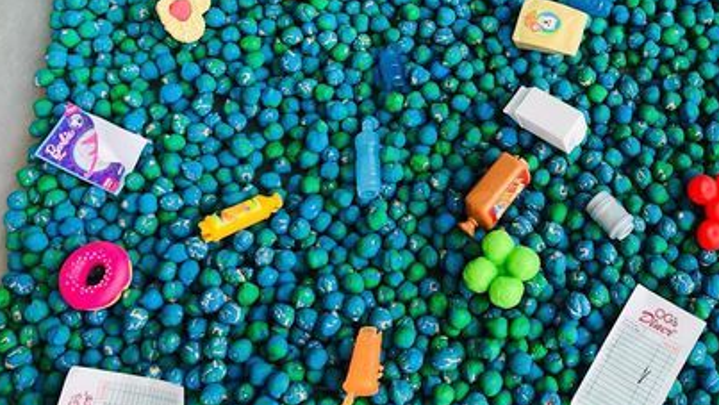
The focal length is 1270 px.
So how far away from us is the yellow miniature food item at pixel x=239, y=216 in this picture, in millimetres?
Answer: 481
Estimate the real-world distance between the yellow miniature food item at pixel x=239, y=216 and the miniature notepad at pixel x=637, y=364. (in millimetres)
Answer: 160
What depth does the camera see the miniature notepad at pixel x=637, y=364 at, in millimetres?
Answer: 463
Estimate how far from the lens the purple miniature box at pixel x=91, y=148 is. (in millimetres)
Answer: 499
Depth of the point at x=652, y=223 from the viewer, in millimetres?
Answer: 492
